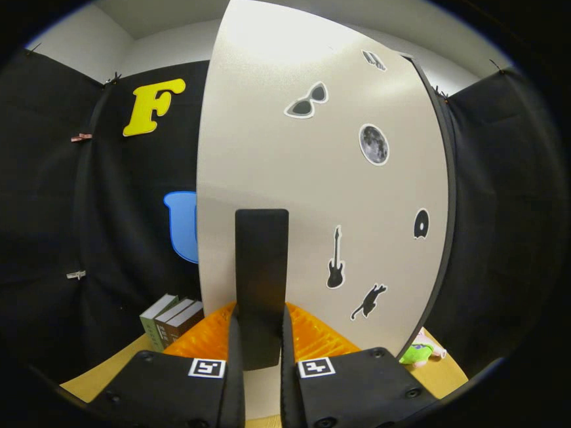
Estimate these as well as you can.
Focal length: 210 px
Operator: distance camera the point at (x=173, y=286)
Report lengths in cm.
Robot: 66.1
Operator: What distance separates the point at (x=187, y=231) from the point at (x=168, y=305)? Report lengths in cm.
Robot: 29.1
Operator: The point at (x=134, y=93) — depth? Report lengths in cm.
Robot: 62.6
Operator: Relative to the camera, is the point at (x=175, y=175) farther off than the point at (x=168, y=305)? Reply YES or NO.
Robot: YES
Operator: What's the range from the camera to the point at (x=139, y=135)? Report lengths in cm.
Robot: 64.0
